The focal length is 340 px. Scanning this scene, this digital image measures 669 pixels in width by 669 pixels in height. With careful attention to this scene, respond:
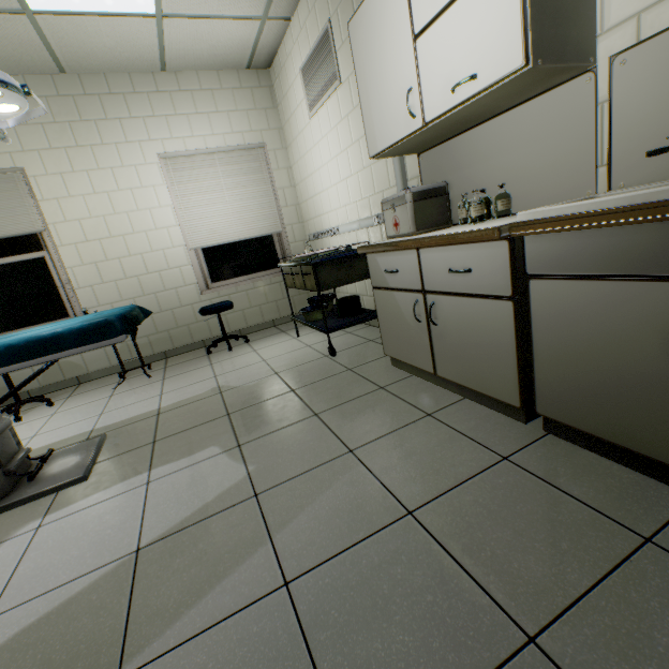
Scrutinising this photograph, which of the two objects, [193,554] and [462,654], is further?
[193,554]

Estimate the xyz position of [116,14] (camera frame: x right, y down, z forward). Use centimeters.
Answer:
(-193, -283, 303)

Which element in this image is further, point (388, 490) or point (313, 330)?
point (313, 330)

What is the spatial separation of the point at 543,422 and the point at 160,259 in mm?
4405

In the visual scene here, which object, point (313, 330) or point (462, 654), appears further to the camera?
point (313, 330)

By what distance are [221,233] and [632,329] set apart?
4.41 meters

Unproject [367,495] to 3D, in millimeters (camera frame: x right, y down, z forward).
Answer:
(136, 674, 1432)

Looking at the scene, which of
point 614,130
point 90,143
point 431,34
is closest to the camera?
point 614,130

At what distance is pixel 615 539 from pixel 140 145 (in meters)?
5.22

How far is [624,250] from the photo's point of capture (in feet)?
3.48

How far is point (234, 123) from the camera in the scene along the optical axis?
4.43 m

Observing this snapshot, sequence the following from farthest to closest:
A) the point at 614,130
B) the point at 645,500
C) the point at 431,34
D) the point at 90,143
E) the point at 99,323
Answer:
the point at 90,143
the point at 99,323
the point at 431,34
the point at 614,130
the point at 645,500

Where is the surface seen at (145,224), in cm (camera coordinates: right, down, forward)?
(-233, -135, 420)

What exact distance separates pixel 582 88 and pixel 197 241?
4.09m

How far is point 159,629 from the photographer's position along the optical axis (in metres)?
1.07

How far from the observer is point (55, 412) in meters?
3.34

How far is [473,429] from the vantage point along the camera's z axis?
5.64ft

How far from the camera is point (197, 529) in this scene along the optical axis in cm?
145

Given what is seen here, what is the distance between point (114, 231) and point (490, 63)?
13.9 feet

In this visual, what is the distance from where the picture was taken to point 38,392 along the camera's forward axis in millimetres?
4025

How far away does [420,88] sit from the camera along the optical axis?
1.79 meters

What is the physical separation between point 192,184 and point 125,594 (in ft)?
14.1

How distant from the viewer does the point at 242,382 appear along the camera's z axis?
121 inches
